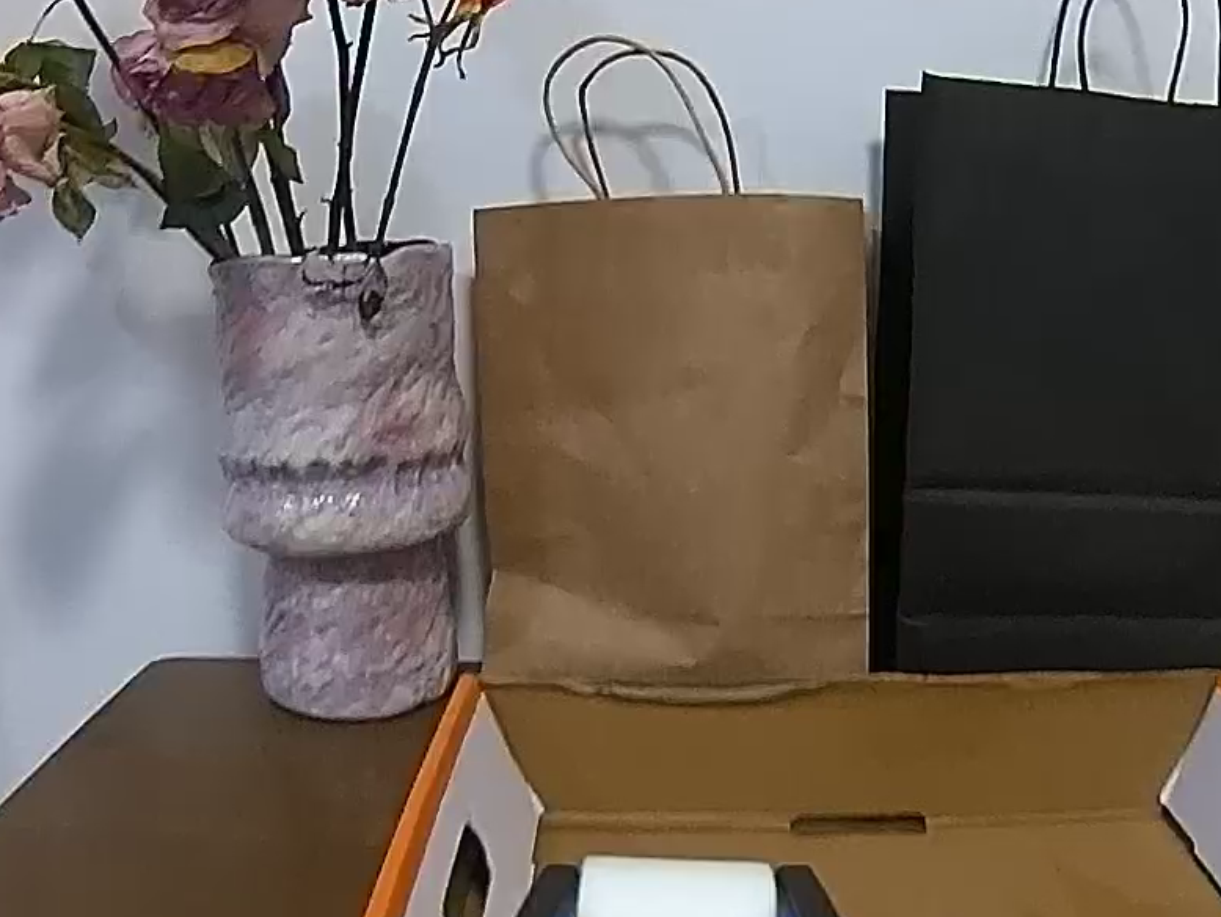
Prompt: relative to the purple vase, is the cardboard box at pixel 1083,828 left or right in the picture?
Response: right

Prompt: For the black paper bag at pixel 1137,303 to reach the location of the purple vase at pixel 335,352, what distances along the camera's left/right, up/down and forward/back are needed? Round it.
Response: 39cm left, then 3cm down, then 0cm back

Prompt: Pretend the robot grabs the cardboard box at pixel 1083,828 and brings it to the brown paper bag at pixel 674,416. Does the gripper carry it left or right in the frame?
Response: left

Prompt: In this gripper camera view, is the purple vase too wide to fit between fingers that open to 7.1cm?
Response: yes

